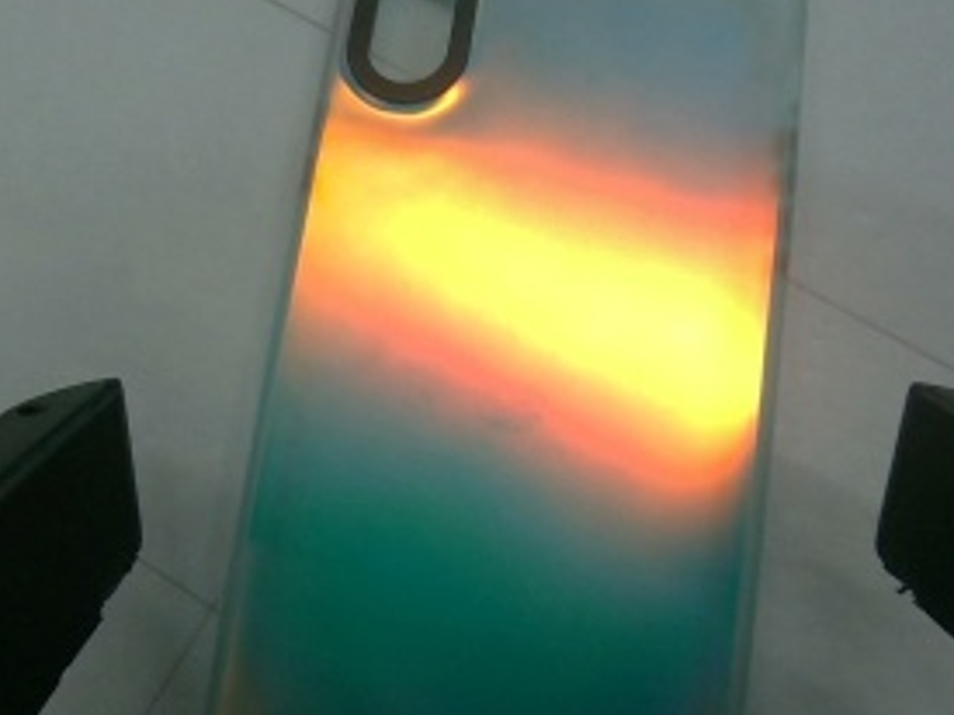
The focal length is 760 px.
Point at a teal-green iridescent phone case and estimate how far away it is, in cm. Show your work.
Location: (490, 602)
Opposite edges: (274, 348), (768, 393)
Apparent span = sqrt((768 - 274)^2 + (393 - 348)^2) = 496 px
Real span: about 8.0 cm
Distance from the camera = focal length * real span / apparent span = 760 * 8.0 / 496 = 12.3 cm
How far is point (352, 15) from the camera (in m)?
0.132
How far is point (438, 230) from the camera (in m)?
0.125
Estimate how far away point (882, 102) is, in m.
0.126
